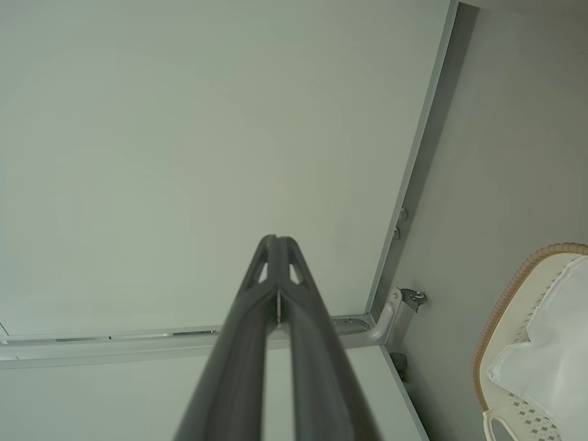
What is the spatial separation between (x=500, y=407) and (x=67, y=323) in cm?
107.7

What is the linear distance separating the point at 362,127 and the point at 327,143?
3.30 inches

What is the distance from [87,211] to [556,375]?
918mm

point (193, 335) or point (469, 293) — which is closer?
point (469, 293)

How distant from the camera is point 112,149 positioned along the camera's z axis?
0.616 metres

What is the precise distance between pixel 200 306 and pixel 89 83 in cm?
64.9

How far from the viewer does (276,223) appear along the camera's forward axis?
79.6 centimetres

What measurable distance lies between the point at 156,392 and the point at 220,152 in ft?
2.103

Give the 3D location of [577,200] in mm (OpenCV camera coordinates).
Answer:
(414, -29, 460)

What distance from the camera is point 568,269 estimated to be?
1.227ft

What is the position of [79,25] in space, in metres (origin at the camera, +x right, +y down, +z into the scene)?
(-0.388, -0.355, 0.500)

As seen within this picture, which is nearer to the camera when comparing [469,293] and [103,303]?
[469,293]

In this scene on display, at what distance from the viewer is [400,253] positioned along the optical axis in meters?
0.958

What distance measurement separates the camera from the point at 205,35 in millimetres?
549

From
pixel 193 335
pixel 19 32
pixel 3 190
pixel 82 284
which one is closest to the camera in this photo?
pixel 19 32

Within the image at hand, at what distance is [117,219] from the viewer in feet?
2.300

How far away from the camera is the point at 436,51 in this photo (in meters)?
0.630

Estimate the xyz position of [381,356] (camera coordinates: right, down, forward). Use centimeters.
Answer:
(25.0, 39.1, 88.9)

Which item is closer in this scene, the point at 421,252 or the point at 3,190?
the point at 3,190

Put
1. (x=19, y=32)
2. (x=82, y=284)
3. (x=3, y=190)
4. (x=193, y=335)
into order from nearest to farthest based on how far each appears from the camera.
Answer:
(x=19, y=32)
(x=3, y=190)
(x=82, y=284)
(x=193, y=335)

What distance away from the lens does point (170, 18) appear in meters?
0.524

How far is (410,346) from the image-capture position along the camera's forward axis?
36.17 inches

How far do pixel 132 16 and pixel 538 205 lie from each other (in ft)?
2.546
